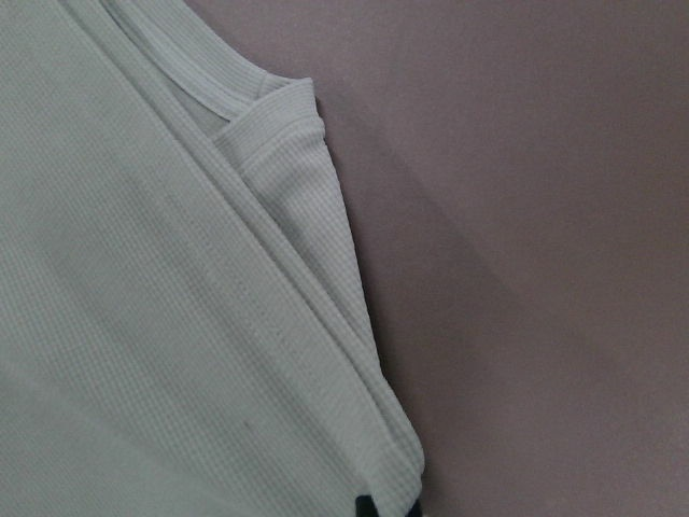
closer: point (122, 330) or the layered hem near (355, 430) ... the layered hem near (355, 430)
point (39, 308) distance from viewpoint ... 0.201 meters
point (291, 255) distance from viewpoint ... 0.181 meters
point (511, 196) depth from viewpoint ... 0.193 meters
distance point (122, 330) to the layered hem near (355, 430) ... 0.098 meters
